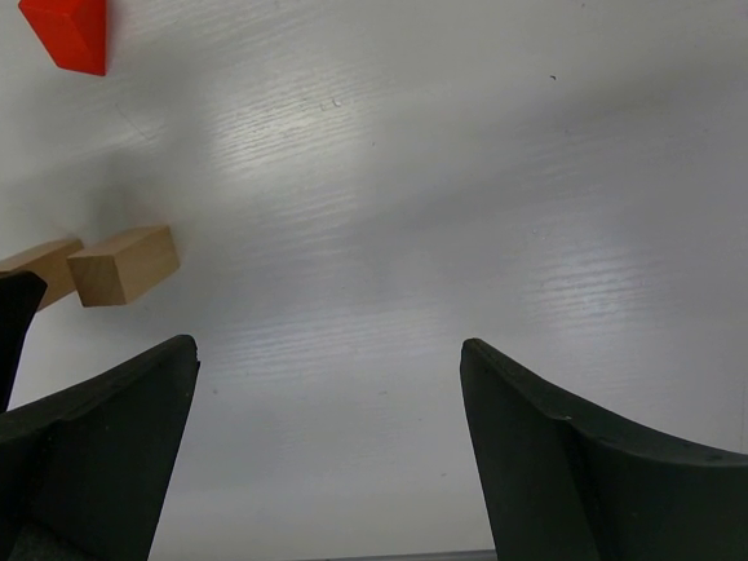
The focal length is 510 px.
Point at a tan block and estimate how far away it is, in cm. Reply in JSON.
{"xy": [115, 270], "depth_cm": 22.2}
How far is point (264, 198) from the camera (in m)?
0.250
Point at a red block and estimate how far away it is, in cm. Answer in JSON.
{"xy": [66, 8], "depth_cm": 21.1}
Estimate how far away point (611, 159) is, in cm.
21.6
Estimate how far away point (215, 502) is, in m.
0.332
